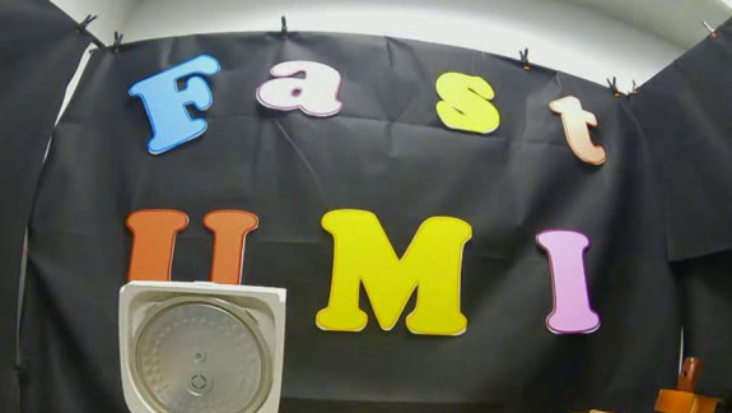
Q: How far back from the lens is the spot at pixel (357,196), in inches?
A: About 37.5 in from the camera.
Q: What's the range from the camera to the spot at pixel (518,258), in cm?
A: About 96.0 cm.
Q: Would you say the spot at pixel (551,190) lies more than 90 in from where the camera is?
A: No
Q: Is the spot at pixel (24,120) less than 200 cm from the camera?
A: Yes
